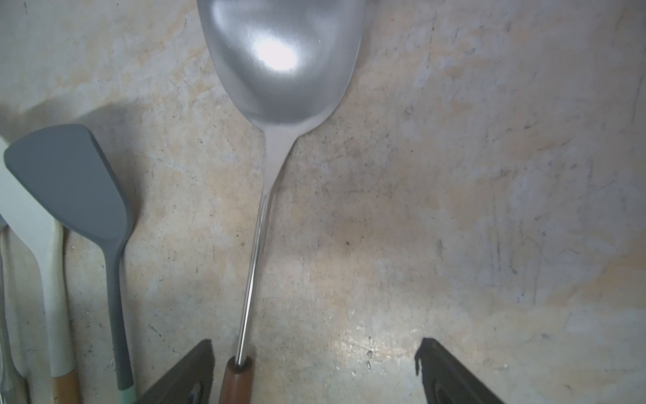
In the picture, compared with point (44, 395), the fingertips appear higher.
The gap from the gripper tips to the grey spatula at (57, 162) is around 0.22m.
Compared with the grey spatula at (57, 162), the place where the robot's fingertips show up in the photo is lower.
